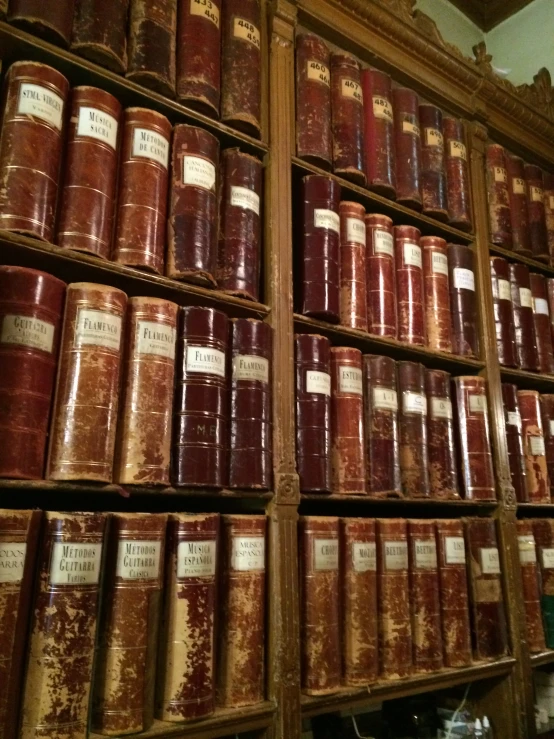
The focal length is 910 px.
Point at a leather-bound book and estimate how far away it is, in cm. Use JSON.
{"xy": [188, 619], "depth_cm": 155.0}
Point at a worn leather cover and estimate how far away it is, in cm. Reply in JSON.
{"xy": [88, 384], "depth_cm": 152.9}
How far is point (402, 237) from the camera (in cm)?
216.6
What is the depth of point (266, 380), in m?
1.772
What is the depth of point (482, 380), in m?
2.213
